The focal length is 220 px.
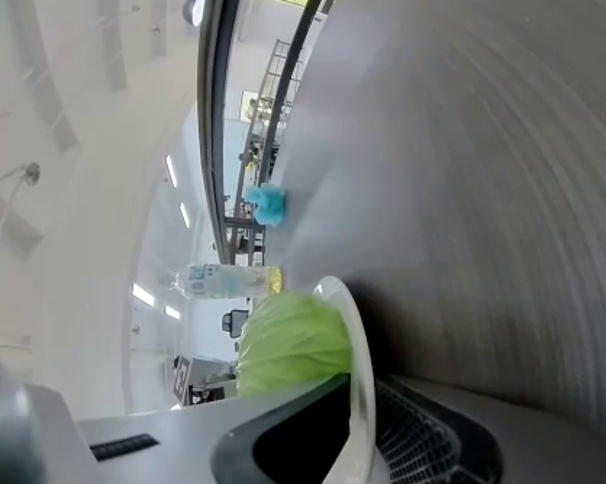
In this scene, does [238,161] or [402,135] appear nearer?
[402,135]

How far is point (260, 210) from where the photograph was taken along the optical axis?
0.456 meters

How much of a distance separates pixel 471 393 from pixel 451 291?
0.120ft

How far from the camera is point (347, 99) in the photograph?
0.178 m

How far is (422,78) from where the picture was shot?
8.5cm

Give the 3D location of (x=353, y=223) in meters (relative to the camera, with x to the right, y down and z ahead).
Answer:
(0.033, -0.012, 0.142)

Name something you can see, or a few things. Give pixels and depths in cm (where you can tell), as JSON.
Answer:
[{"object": "cabbage", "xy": [289, 342], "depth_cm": 11.1}, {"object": "plate", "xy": [355, 328]}]

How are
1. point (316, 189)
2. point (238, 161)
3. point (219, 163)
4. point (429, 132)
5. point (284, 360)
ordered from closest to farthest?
point (429, 132) < point (284, 360) < point (316, 189) < point (219, 163) < point (238, 161)

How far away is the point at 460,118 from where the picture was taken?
0.063 metres

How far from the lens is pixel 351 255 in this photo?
0.140m

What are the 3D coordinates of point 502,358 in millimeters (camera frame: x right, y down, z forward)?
(54, 32, 39)

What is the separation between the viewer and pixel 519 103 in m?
0.040

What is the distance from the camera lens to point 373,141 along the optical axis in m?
0.127

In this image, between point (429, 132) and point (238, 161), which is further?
point (238, 161)

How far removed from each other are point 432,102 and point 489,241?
69 mm

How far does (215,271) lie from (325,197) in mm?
281

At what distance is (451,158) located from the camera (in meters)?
0.067

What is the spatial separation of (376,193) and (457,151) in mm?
55
